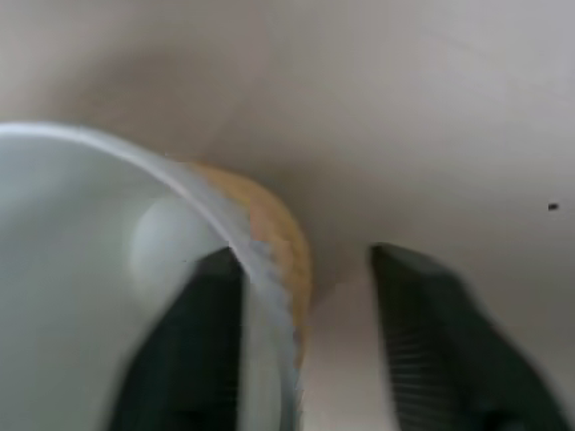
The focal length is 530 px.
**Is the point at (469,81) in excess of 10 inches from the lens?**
No.

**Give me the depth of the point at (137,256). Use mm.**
152 millimetres.

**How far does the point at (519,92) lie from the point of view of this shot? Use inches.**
5.3 inches.

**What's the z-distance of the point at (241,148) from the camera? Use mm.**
148 millimetres.

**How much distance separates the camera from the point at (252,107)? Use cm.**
14.7 centimetres.

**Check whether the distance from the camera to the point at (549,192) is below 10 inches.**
Yes.

